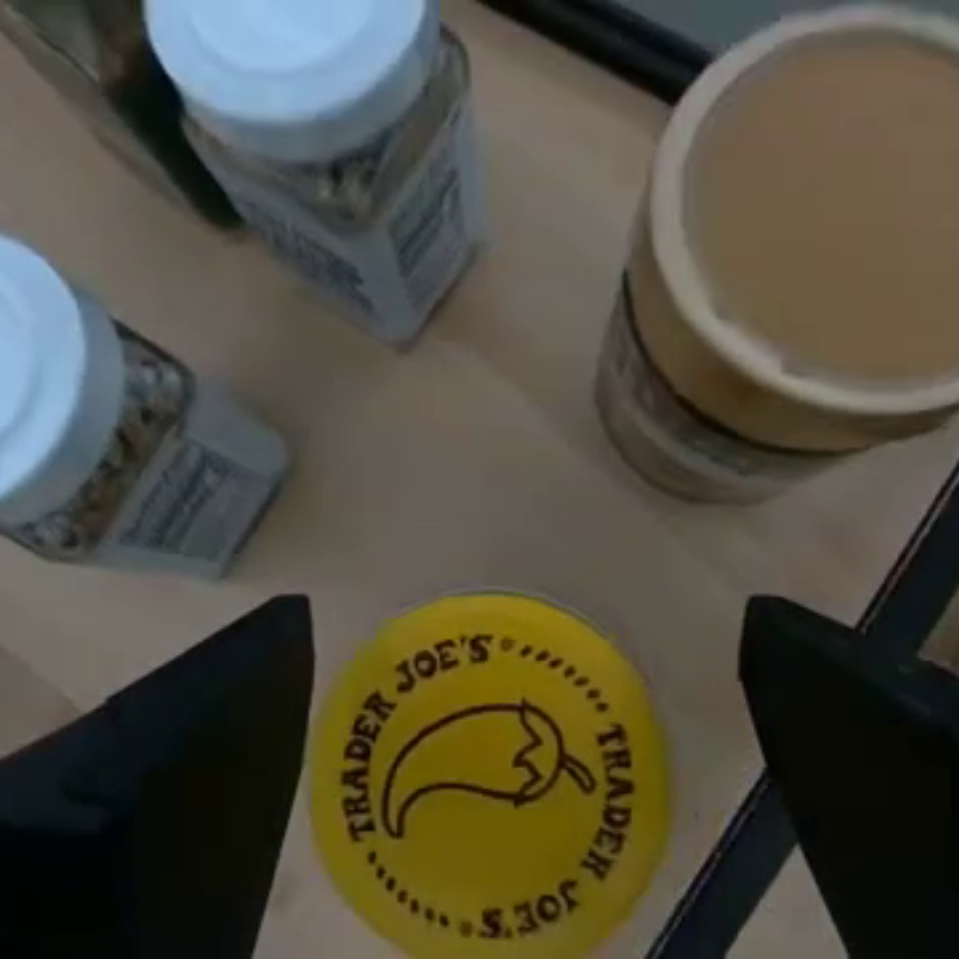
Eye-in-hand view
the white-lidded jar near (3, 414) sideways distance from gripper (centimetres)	7.5 left
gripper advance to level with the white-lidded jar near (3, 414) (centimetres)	2.5
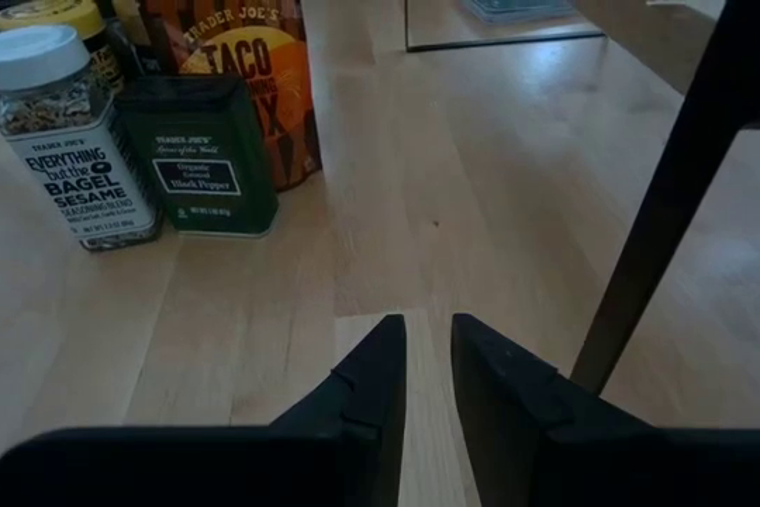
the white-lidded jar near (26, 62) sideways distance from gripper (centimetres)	16.0 left
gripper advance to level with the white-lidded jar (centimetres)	10.7
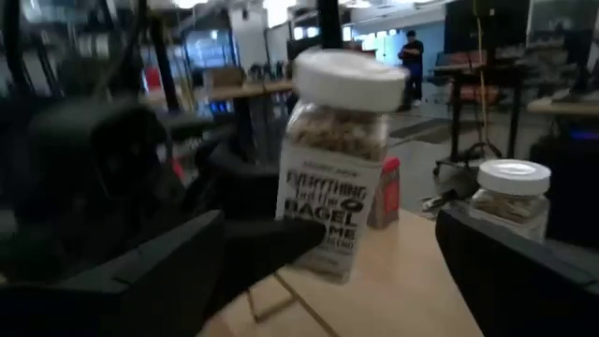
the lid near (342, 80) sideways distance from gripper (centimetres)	0.4 right
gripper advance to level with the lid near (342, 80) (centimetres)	2.2
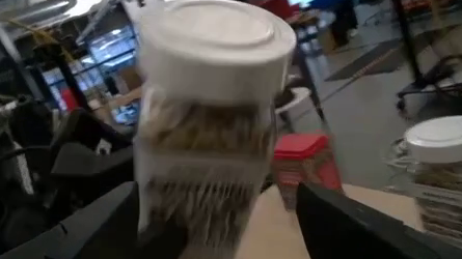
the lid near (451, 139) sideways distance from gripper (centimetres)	16.1 right
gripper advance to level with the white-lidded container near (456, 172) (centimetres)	9.6
